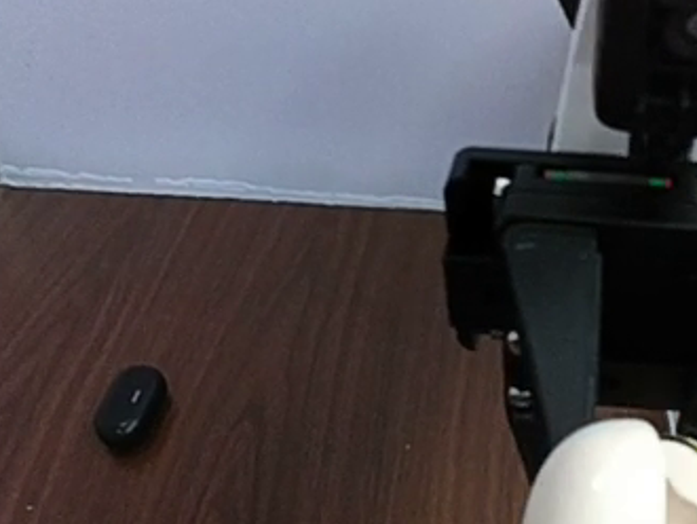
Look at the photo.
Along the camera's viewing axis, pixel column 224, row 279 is 586 mm out.
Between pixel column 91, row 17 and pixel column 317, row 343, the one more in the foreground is pixel column 317, row 343.
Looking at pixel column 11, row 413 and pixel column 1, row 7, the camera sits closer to pixel column 11, row 413.
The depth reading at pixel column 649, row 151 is 152 mm.
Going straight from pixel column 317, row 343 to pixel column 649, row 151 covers 389 mm.
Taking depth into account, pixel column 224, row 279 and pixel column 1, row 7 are 400 mm apart.
